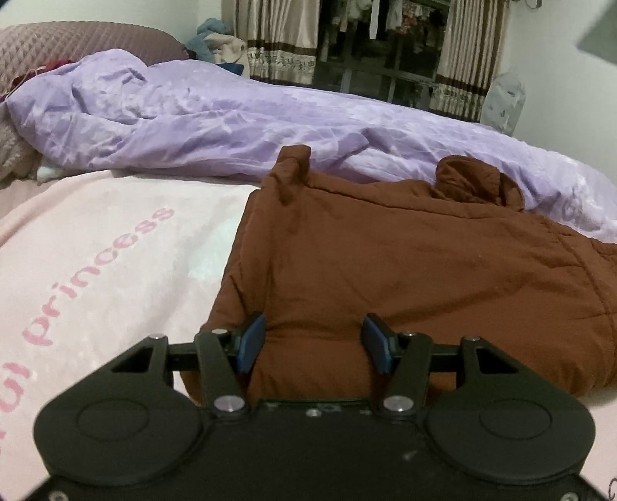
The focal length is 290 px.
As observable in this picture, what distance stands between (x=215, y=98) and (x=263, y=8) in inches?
75.66

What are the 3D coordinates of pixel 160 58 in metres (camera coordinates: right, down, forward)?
(-0.899, -1.105, 1.190)

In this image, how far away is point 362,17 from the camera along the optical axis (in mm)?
2099

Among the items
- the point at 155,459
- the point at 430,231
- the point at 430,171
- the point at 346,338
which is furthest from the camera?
the point at 430,171

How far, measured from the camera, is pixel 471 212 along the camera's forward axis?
0.803 feet

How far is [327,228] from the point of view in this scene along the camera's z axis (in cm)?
20.9

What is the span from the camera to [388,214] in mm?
228

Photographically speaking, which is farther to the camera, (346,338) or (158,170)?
(158,170)

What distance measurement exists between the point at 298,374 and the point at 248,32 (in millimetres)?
2435

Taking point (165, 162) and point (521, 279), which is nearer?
point (521, 279)

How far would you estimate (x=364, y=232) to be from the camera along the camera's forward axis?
0.209m

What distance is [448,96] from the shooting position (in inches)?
78.38

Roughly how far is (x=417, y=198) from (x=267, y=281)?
164 mm

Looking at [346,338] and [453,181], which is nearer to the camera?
[346,338]

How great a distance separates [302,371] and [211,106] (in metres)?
0.522

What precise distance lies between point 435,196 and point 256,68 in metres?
2.056

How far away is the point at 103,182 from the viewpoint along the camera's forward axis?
32.0 cm

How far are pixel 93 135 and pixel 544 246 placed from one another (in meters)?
0.647

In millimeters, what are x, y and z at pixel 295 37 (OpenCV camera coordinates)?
(-164, -1647, 1774)

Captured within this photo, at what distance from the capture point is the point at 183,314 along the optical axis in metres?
0.173

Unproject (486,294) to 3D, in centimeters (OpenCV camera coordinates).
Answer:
(11.4, 3.0, 16.6)

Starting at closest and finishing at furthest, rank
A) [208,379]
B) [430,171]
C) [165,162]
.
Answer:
[208,379] < [165,162] < [430,171]

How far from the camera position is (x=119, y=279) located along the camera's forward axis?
0.185m
